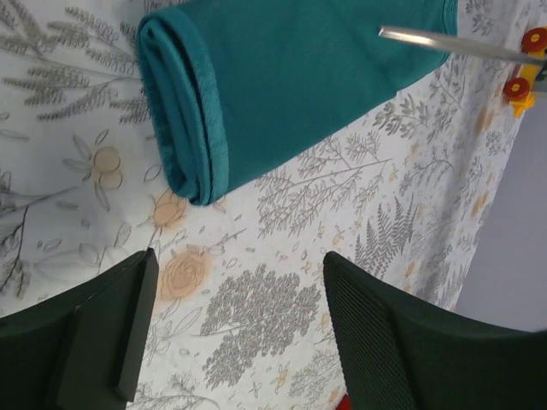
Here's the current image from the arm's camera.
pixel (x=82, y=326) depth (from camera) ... 76mm
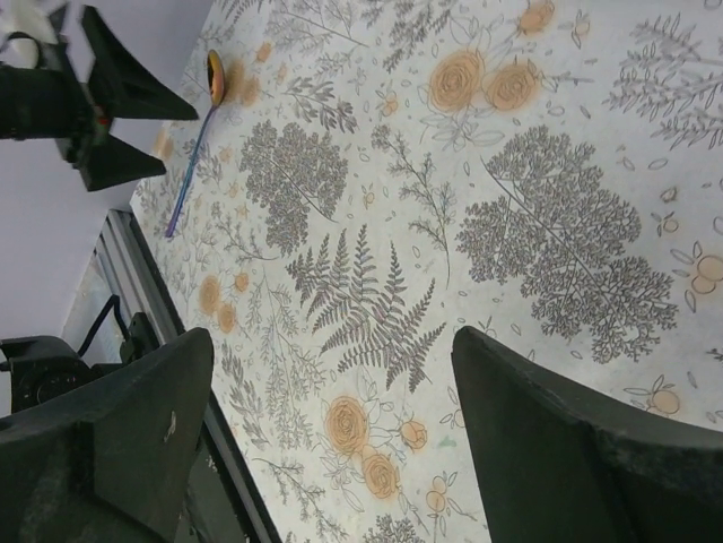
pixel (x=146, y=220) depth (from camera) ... 602mm
